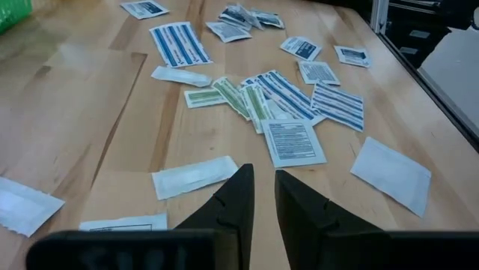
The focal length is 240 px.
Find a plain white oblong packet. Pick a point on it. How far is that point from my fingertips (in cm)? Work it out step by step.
Where the fingertips would meet: pixel (264, 179), depth ≈ 11.0 cm
Plain white oblong packet: pixel (163, 73), depth ≈ 25.2 cm
Forward = object depth − fingertip depth = 25.2 − 11.0 = 14.2 cm
Right of the fingertips ≈ -9.1 cm
Down from the fingertips ≈ -8.5 cm
Distance = √(forward² + right² + down²) = √(14.2² + (-9.1)² + (-8.5)²) = 18.9 cm
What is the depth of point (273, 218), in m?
0.17
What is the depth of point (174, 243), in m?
0.04
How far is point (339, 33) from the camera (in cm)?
40.9
